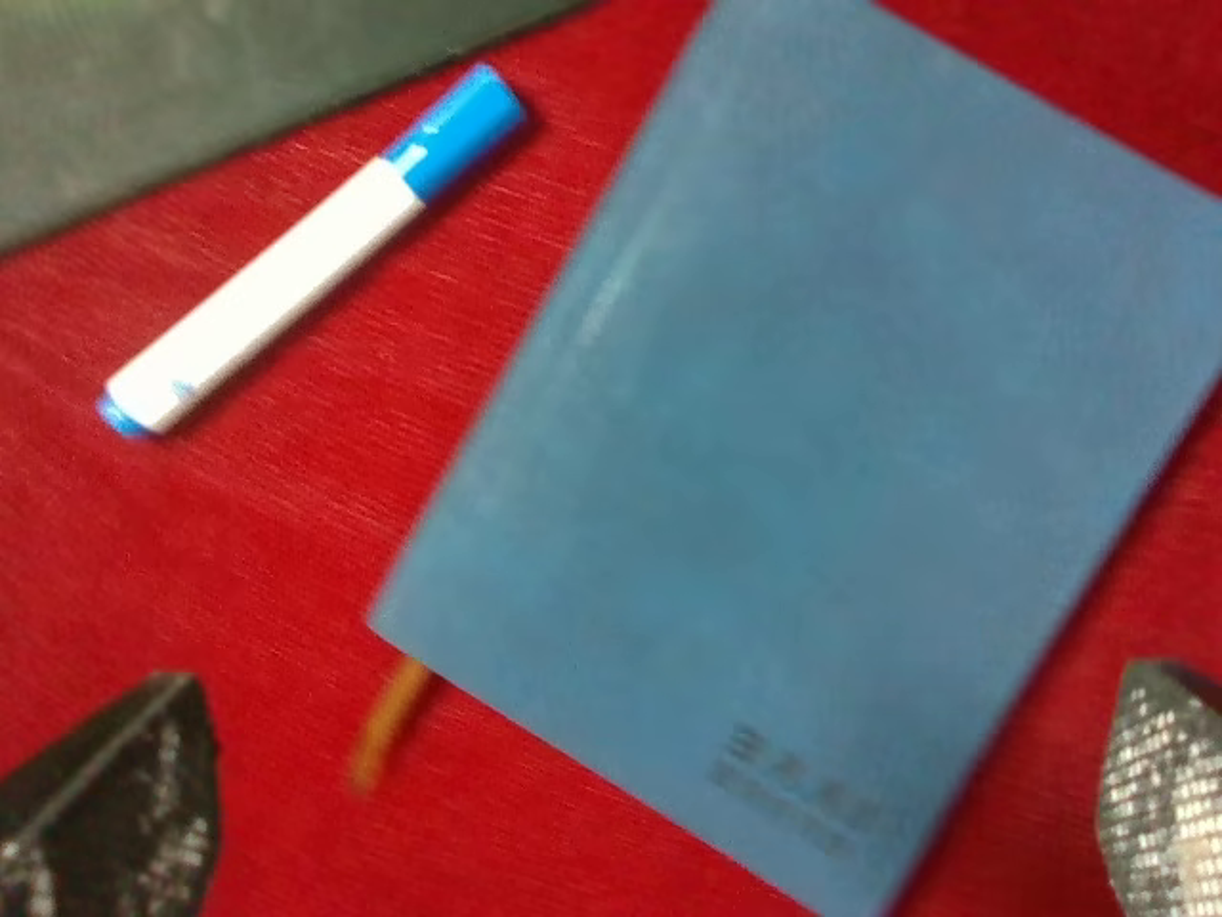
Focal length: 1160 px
Prompt: Not the length, the width: how wide is the pen @ (x=308, y=258)?
Response: 0.019 m

Prompt: Can you estimate how long the pen @ (x=308, y=258) is?
Response: 0.143 m

